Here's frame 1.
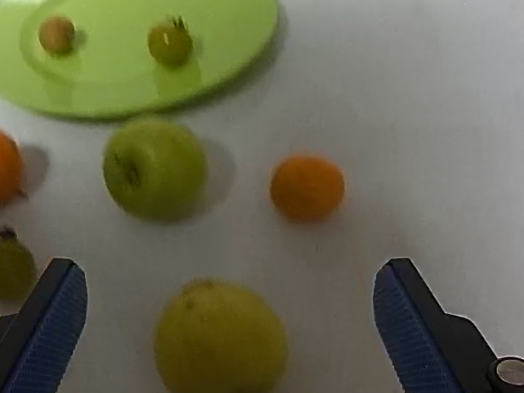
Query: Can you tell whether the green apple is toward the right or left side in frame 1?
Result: left
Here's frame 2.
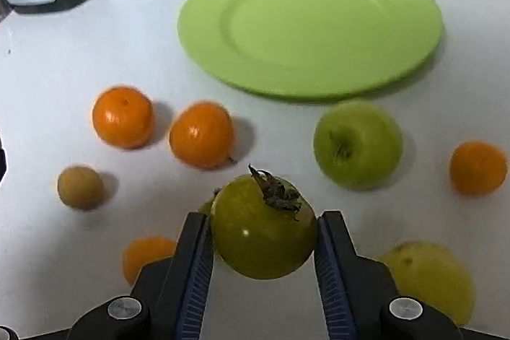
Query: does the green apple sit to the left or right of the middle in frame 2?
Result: right
